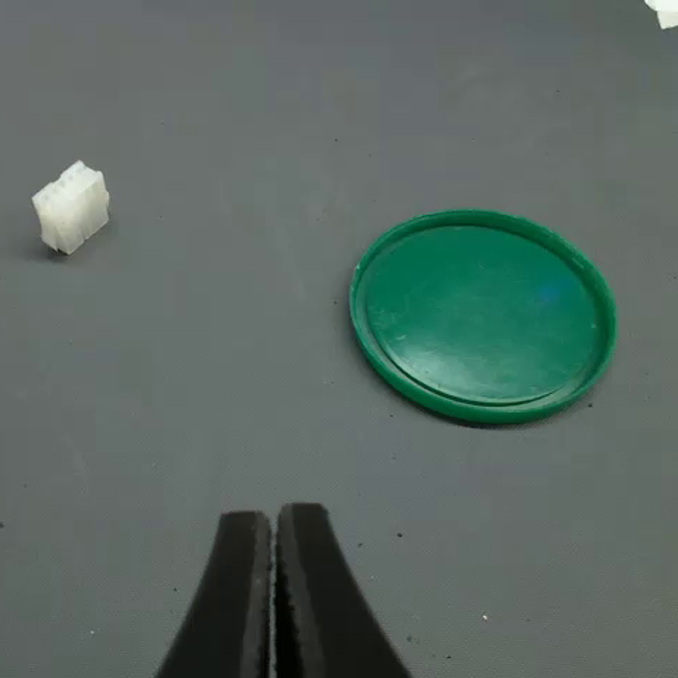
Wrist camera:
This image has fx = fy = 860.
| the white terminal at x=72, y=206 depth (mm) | 316 |
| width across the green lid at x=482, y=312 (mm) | 86 |
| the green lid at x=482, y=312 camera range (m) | 0.291 |
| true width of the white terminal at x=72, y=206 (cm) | 3.0 |
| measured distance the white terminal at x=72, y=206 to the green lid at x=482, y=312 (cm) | 15.1 |
